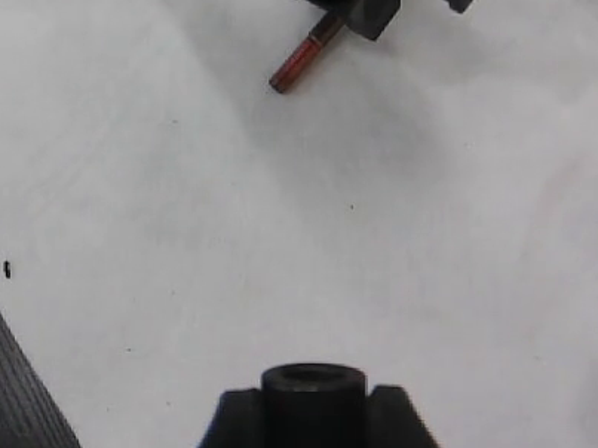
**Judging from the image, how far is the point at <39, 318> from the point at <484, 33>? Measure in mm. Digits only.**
236

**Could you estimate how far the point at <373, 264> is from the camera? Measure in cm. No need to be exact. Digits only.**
31

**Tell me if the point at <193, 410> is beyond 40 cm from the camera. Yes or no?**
No

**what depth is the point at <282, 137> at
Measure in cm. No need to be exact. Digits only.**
33

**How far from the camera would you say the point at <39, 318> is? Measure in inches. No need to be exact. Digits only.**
13

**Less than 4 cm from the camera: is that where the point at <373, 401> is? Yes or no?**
No

